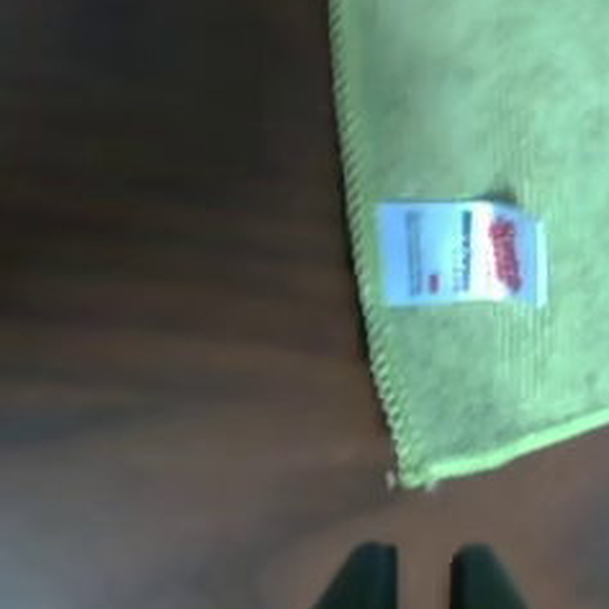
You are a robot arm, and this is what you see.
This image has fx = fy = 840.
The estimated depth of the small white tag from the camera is 180 millimetres.
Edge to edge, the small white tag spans 22 millimetres.
